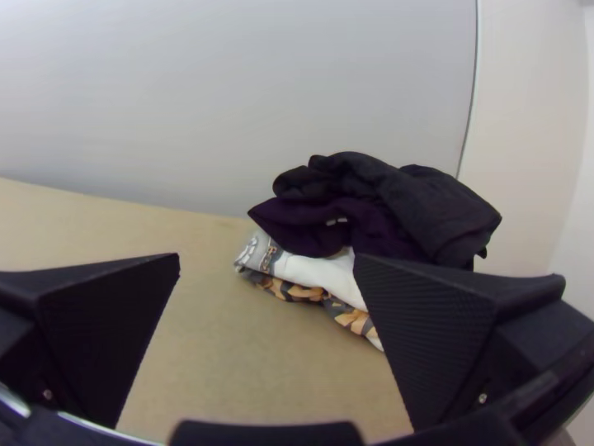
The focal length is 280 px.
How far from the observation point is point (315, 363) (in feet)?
0.855

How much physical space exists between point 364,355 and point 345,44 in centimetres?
57.7

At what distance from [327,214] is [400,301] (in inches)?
8.79

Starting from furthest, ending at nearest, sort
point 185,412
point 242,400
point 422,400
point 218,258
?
point 218,258, point 242,400, point 185,412, point 422,400

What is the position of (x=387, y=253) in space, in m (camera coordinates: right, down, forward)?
(0.087, 0.031, 0.264)

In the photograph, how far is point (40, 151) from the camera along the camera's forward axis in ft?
1.535

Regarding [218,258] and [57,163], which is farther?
[57,163]

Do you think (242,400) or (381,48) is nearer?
(242,400)

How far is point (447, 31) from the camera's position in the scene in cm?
53.4

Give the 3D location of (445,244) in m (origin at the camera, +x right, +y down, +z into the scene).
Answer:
(0.138, 0.023, 0.236)

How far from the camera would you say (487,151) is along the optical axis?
2.260ft

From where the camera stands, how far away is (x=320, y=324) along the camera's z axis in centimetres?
31.9

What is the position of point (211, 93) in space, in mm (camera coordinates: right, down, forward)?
(-171, -261, 513)

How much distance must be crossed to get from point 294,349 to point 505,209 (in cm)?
91.1

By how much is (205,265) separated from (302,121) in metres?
0.360

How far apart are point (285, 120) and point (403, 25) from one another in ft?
1.252

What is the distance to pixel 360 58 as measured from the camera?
536 millimetres

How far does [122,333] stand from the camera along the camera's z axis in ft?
0.210

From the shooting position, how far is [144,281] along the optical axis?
76mm

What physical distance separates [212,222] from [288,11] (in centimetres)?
46.4

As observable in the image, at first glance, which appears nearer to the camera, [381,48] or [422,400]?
[422,400]

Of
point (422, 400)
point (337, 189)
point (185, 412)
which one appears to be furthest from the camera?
point (337, 189)

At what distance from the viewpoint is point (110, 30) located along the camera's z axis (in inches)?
15.98
